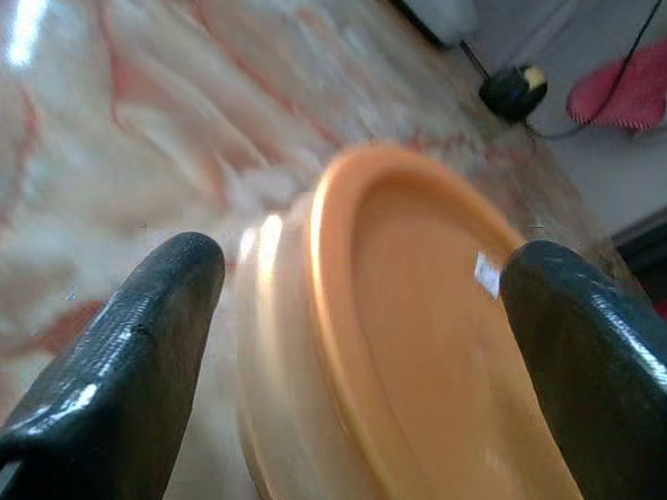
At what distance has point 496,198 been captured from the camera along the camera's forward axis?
0.388 metres

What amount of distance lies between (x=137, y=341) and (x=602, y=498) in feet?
0.234

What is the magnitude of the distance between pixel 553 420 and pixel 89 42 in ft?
0.610

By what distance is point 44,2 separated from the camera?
0.161 m

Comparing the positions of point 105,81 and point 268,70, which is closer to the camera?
point 105,81

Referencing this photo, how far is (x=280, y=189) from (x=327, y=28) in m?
0.200

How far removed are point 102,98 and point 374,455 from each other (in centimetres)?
14.3

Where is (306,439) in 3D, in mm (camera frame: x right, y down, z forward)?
(-6, 38, 93)

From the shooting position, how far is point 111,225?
0.428 feet

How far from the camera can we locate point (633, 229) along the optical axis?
2.509ft

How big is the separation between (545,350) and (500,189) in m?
0.356

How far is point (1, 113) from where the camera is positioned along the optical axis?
0.126m

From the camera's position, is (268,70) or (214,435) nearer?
(214,435)

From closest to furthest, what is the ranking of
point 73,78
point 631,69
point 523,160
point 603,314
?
1. point 603,314
2. point 73,78
3. point 523,160
4. point 631,69

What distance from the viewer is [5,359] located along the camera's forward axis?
0.320 feet

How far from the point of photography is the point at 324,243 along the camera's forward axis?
4.15 inches

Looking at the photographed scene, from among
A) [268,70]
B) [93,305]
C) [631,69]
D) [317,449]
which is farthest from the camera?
[631,69]

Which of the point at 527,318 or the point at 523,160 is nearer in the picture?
the point at 527,318

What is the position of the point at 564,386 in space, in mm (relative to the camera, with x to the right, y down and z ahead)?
(39, 23, 77)

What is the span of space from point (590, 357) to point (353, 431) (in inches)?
1.60

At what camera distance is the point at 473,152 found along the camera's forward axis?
16.42 inches

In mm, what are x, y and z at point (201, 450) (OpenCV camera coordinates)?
(-33, 49, 112)

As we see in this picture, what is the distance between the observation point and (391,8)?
50.9 cm
